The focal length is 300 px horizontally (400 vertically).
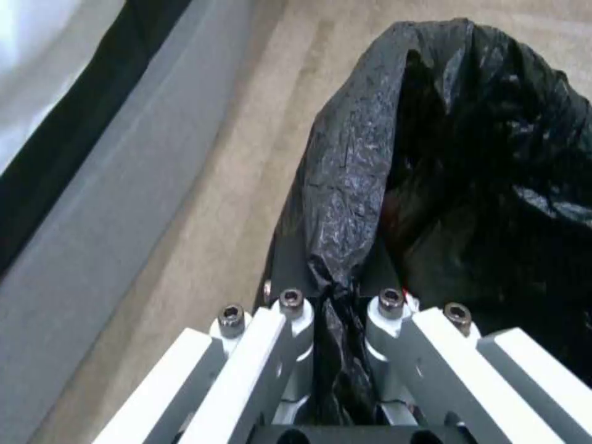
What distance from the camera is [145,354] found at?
0.466 metres

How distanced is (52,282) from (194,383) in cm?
41.2

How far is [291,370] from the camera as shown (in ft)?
0.298

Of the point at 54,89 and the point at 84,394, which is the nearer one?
the point at 54,89

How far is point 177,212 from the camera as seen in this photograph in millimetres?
578

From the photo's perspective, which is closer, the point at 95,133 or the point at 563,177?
the point at 563,177

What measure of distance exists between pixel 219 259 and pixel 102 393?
226 millimetres

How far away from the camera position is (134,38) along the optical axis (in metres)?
0.427

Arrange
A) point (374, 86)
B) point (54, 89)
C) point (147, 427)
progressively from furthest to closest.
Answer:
1. point (54, 89)
2. point (374, 86)
3. point (147, 427)

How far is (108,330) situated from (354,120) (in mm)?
516

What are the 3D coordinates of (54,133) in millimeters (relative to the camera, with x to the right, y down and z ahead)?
(-270, -76, 333)

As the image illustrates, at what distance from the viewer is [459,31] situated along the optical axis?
0.141 metres

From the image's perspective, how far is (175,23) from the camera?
504 mm

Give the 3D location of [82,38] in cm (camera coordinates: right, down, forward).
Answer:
(-21.0, -13.7, 29.3)

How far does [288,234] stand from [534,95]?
0.142 metres

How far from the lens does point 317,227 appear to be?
103mm

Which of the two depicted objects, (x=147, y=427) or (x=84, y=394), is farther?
(x=84, y=394)

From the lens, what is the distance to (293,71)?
754mm

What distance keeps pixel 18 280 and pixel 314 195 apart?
1.295ft

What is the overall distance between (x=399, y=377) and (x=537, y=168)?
5.69 inches

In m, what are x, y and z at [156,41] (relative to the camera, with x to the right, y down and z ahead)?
(-0.222, -0.218, 0.474)

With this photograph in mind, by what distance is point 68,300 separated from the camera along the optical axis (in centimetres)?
40.4

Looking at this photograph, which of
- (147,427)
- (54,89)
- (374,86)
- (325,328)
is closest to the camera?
(147,427)
